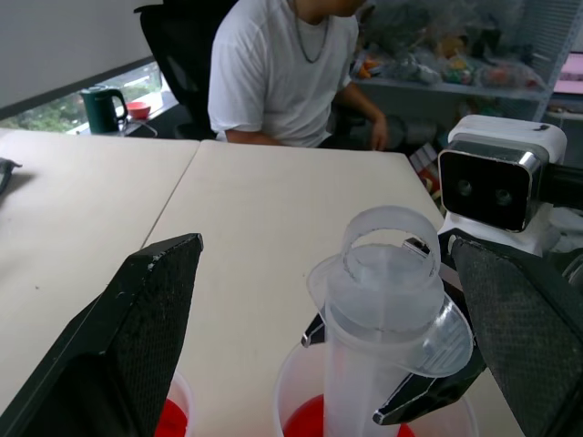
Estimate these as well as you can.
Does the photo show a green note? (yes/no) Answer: no
what is distance of the point at (540, 262) to the camera
No need to be exact. Write numbers in words. Answer: seven centimetres
Judge whether the white shirt at (272, 73) lies more than 40 centimetres away from the camera. (yes/no) Answer: yes
